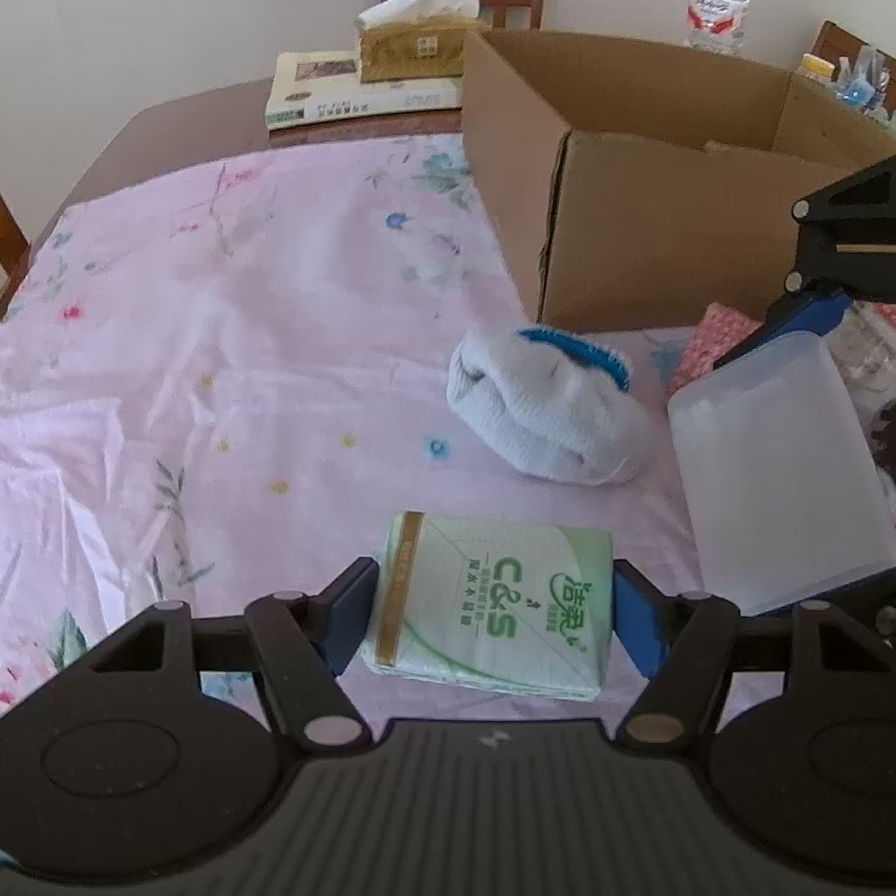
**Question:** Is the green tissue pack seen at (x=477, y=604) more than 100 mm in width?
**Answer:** no

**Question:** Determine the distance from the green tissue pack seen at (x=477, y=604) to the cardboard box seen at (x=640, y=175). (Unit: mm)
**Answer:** Estimated: 169 mm.

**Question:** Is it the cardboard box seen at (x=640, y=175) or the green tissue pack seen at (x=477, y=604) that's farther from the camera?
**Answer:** The cardboard box is more distant.

